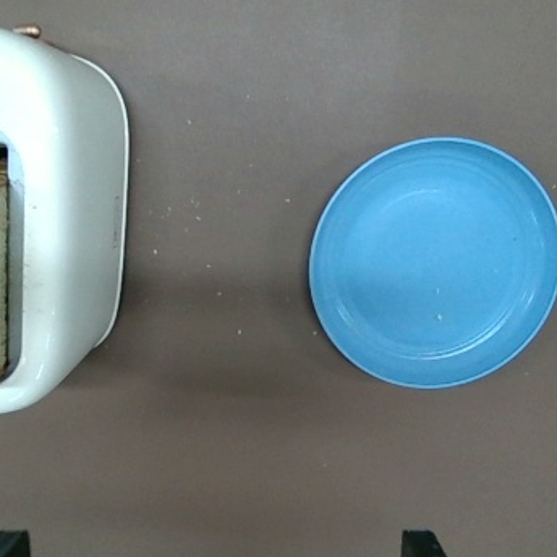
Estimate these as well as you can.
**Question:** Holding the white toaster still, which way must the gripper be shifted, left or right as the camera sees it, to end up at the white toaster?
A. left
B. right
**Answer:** A. left

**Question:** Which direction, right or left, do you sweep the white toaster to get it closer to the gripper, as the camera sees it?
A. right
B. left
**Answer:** A. right

